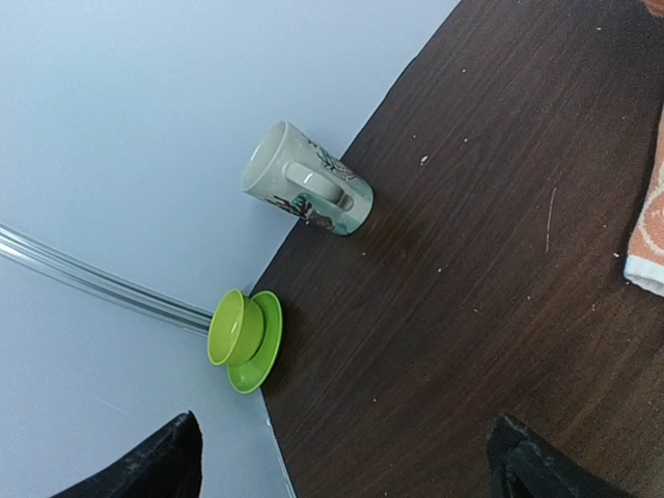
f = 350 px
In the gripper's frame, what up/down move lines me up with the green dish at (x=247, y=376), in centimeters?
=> Shift 25.4 centimeters down.
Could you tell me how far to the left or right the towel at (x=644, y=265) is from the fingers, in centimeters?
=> It comes to 17.9 centimeters right.
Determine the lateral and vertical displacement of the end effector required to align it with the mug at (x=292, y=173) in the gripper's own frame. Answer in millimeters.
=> Go 49 millimeters left and 29 millimeters up.
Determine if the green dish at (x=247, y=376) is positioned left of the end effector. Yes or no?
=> yes
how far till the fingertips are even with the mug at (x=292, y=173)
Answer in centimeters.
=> 25.8 centimeters in the pointing direction.
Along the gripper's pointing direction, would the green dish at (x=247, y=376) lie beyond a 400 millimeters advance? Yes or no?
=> no
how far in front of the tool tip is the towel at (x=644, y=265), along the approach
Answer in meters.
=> Around 0.077 meters to go.
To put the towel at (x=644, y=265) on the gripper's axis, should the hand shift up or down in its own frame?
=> The gripper should go up.
